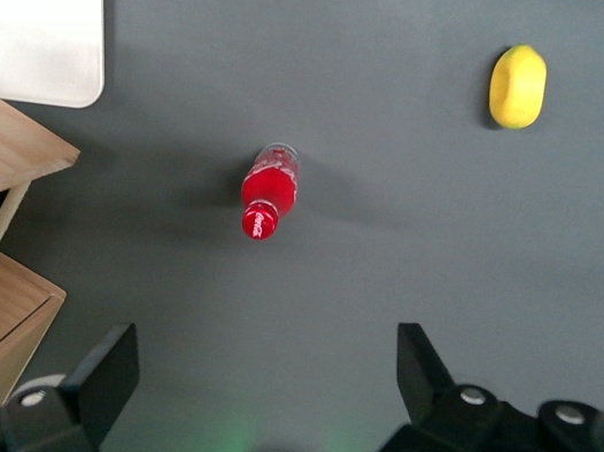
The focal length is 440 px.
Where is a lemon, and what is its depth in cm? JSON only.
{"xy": [517, 87], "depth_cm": 44.6}
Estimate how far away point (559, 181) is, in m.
0.521
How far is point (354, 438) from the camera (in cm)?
65.0
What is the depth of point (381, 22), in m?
0.481
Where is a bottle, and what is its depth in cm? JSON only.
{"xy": [268, 192], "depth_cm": 38.9}
